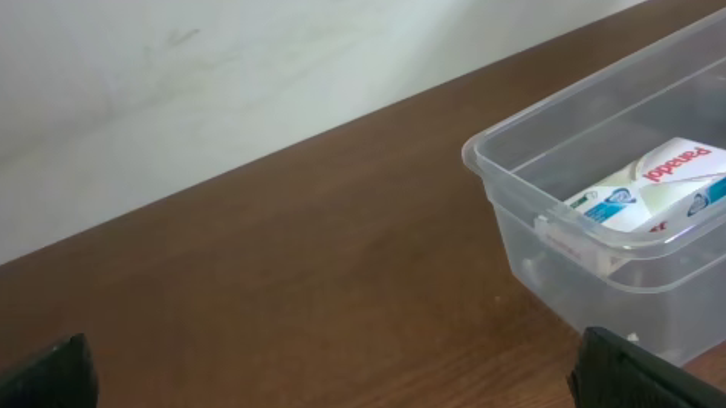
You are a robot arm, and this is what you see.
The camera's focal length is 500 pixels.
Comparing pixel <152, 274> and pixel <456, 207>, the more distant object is pixel <152, 274>.
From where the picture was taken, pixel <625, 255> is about 0.204 meters away.
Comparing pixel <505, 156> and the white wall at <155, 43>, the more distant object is the white wall at <155, 43>.
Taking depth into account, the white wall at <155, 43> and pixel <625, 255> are 0.508 meters apart.
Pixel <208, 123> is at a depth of 0.587 meters.
